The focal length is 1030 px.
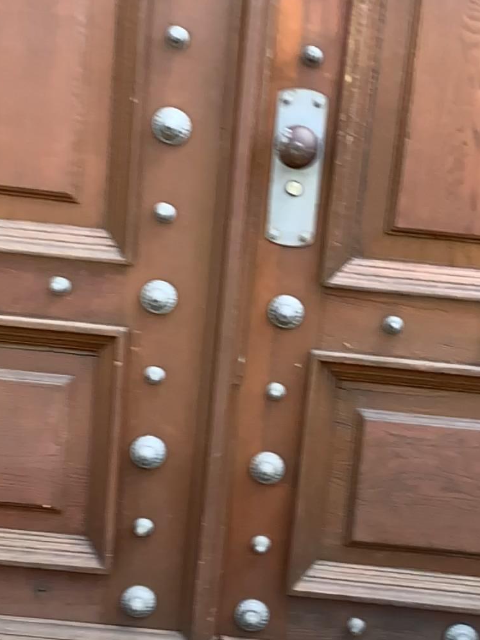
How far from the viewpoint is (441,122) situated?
5.94 feet

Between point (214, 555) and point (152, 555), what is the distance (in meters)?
0.12

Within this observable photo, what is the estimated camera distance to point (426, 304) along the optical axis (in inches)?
73.4

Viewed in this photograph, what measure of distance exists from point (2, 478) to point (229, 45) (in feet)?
2.98

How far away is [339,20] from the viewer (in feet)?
5.86

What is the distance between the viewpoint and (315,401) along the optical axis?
6.27 feet

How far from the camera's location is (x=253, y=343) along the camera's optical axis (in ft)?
6.14

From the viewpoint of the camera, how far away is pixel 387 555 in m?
1.95

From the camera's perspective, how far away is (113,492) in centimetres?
197

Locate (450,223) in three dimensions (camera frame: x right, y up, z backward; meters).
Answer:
(0.38, 0.18, -1.84)

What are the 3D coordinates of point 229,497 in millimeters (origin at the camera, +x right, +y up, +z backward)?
(-20, -332, -1924)

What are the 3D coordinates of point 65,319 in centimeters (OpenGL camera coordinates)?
(-32, 0, -191)

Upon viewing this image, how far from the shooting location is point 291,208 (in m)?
1.85

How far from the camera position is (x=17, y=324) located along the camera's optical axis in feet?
6.30
